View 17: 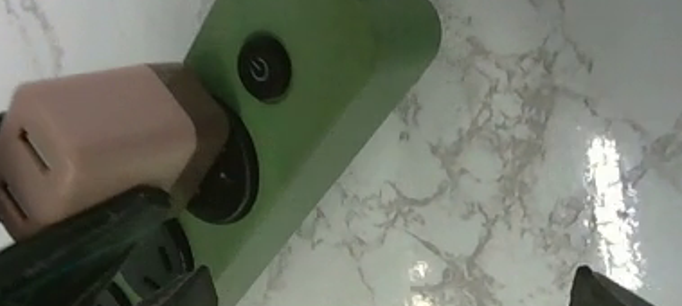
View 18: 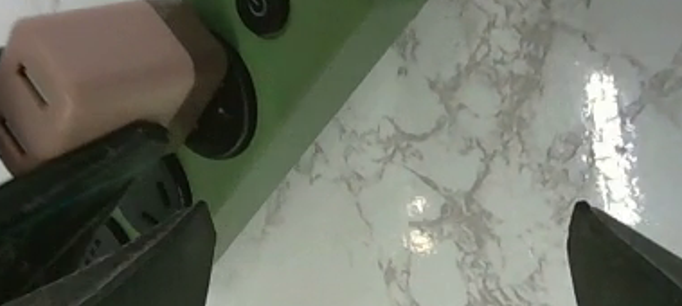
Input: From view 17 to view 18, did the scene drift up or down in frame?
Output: up
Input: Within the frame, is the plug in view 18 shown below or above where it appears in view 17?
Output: above
